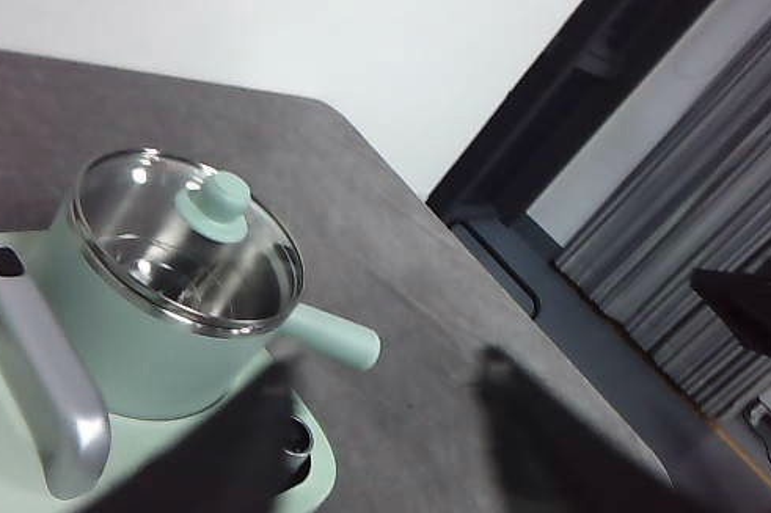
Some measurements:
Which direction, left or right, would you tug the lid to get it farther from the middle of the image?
left

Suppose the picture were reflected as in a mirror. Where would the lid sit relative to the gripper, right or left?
right

